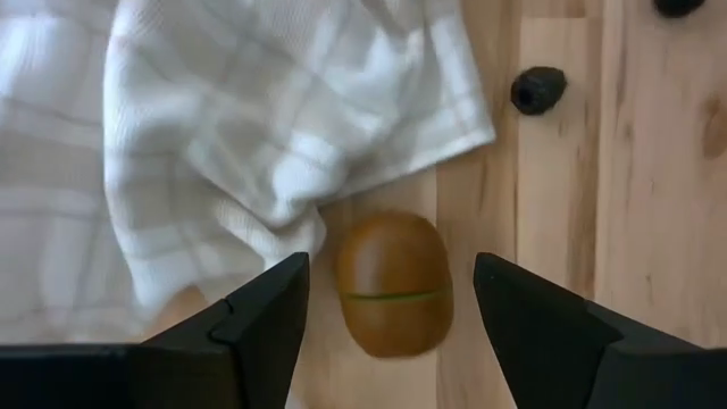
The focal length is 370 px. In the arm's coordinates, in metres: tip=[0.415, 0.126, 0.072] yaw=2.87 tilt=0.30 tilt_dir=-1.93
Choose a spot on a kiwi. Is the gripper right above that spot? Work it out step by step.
Kiwi: pixel (393, 283)
Spot straight below the gripper: (388, 249)
Error right in the picture ~ 0.002 m
Error up in the picture ~ -0.013 m
Picture right, in the arm's axes = (cos(yaw), sin(yaw)) = (cos(2.87), sin(2.87)) = (-0.963, 0.268)
Picture up, in the arm's axes = (-sin(yaw), cos(yaw)) = (-0.268, -0.963)
Move = error right * picture right + error up * picture up = 0.002 * (-0.963, 0.268) + (-0.013) * (-0.268, -0.963) = (0.002, 0.013) m
New position = tip + move = (0.415, 0.126) + (0.002, 0.013) = (0.417, 0.139) m
Length of the move = sqrt(0.002**2 + 0.013**2) = 0.013 m
Lined up (within 0.02 m)? 0.013 < 0.02, so yes
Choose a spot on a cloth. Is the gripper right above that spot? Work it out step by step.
Cloth: pixel (227, 135)
Spot straight below the gripper: (388, 249)
Error right in the picture ~ -0.066 m
Error up in the picture ~ 0.047 m
Picture right, in the arm's axes = (cos(yaw), sin(yaw)) = (cos(2.87), sin(2.87)) = (-0.963, 0.268)
Picture up, in the arm's axes = (-sin(yaw), cos(yaw)) = (-0.268, -0.963)
Move = error right * picture right + error up * picture up = -0.066 * (-0.963, 0.268) + 0.047 * (-0.268, -0.963) = (0.051, -0.063) m
New position = tip + move = (0.415, 0.126) + (0.051, -0.063) = (0.466, 0.063) m
Length of the move = sqrt(0.051**2 + (-0.063)**2) = 0.081 m
Lined up (within 0.02 m)? 0.081 >= 0.02, so no
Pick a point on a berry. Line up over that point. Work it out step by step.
Berry: pixel (537, 90)
Spot straight below the gripper: (388, 249)
Error right in the picture ~ 0.074 m
Error up in the picture ~ 0.071 m
Picture right, in the arm's axes = (cos(yaw), sin(yaw)) = (cos(2.87), sin(2.87)) = (-0.963, 0.268)
Picture up, in the arm's axes = (-sin(yaw), cos(yaw)) = (-0.268, -0.963)
Move = error right * picture right + error up * picture up = 0.074 * (-0.963, 0.268) + 0.071 * (-0.268, -0.963) = (-0.090, -0.049) m
New position = tip + move = (0.415, 0.126) + (-0.090, -0.049) = (0.325, 0.077) m
Length of the move = sqrt((-0.090)**2 + (-0.049)**2) = 0.102 m
Lined up to begin with (within 0.02 m)? 0.102 >= 0.02, so no
